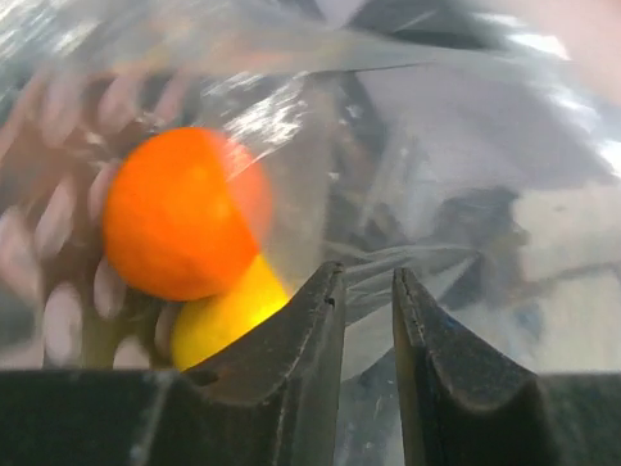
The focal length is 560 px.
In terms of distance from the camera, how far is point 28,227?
269 mm

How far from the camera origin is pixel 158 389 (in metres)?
0.038

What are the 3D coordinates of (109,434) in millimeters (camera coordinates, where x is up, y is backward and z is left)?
(-11, -33, 11)

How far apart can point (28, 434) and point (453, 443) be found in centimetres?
3.1

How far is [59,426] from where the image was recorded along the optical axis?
0.034 meters

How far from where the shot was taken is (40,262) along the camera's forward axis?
0.884 ft

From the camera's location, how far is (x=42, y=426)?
0.111 feet

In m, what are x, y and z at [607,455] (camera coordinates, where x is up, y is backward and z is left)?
(-0.012, -0.029, -0.016)

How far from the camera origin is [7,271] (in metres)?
0.257

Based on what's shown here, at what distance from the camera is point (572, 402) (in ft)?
0.102

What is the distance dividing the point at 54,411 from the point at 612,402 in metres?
0.033

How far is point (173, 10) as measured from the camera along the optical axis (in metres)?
0.194

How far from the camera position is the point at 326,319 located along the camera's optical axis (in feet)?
0.352

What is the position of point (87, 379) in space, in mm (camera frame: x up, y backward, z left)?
(-9, -36, 13)
